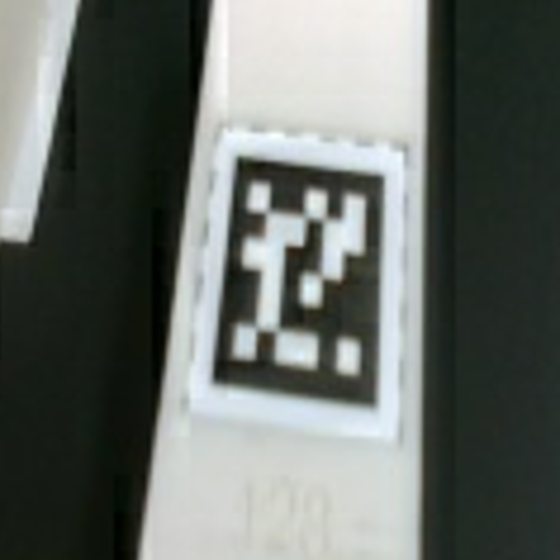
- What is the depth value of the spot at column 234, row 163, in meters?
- 0.098 meters
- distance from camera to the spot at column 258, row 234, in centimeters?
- 9.4 centimeters
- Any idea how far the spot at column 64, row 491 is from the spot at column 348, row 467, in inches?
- 2.1 inches
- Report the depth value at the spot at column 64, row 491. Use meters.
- 0.116 meters
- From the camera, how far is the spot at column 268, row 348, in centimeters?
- 8.8 centimeters
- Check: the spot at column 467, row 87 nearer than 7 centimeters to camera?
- no
